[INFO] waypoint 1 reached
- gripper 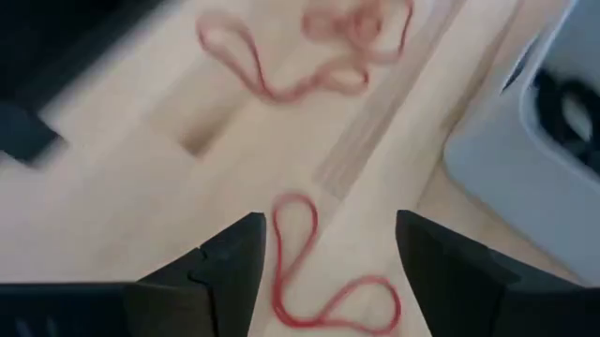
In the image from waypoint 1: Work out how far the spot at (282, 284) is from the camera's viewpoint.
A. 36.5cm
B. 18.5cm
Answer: B. 18.5cm
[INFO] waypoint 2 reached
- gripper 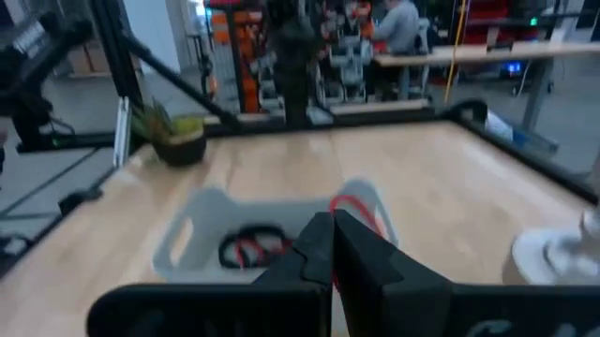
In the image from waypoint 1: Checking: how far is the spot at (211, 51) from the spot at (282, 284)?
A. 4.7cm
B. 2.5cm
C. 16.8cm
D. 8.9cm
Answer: C. 16.8cm
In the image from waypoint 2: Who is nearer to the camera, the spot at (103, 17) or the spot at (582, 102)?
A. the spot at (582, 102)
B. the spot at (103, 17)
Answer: B. the spot at (103, 17)
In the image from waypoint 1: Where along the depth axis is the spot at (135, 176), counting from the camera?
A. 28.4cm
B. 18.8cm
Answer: B. 18.8cm
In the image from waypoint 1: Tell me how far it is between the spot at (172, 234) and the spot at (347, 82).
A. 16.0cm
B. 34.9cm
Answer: A. 16.0cm
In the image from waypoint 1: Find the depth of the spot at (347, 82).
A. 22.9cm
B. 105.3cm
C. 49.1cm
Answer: A. 22.9cm
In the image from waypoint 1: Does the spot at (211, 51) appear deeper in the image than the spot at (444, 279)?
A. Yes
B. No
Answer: A. Yes
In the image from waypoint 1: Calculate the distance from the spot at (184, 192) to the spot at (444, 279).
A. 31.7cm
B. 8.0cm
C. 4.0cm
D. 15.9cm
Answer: D. 15.9cm
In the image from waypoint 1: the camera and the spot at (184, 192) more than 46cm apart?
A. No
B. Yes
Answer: A. No
